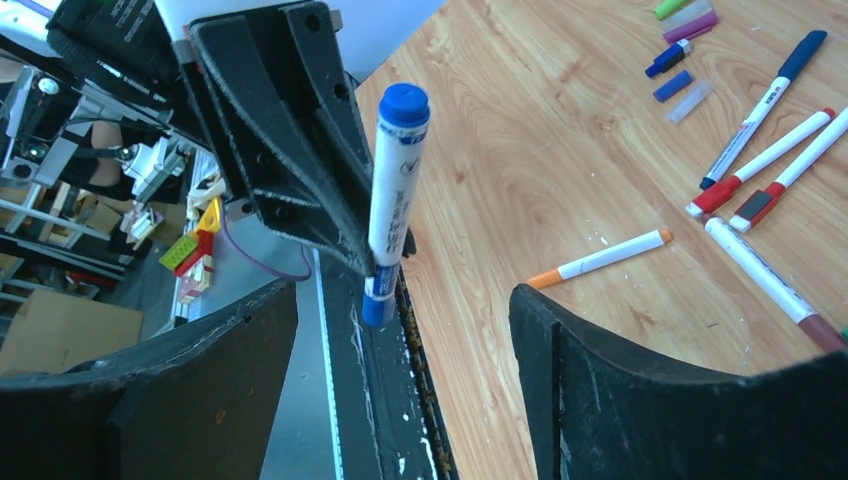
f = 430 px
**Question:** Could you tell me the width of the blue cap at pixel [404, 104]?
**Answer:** It's about 0.6 in across.

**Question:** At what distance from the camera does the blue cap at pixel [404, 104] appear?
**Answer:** Around 4.7 in.

